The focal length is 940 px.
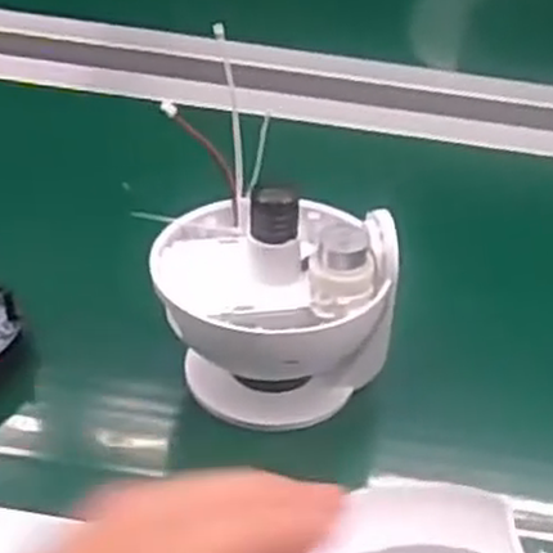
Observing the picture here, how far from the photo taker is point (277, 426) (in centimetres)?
49.9

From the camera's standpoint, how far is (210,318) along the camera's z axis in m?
0.45

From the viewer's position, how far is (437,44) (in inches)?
42.44

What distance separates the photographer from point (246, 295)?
46.2cm

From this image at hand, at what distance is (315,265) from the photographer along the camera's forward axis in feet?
1.50

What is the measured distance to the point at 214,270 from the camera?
18.79 inches

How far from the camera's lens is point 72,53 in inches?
31.58

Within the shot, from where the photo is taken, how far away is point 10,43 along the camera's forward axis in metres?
0.82
